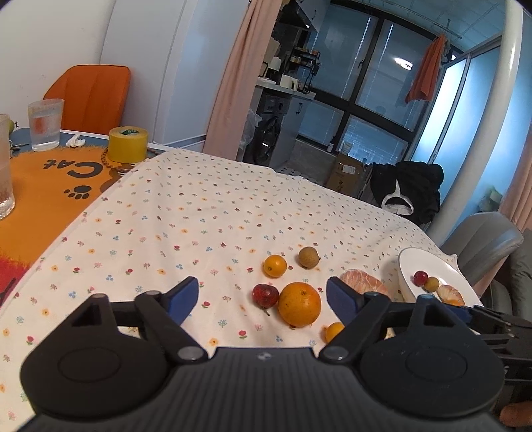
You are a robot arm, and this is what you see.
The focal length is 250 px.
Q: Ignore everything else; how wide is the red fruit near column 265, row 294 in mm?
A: 26 millimeters
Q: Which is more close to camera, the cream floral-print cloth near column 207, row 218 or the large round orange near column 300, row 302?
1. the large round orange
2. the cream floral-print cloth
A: 1
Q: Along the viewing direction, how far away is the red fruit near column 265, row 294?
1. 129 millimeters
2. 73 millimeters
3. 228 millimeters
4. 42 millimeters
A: 3
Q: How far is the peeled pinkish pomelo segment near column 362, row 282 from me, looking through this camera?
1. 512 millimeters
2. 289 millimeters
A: 2
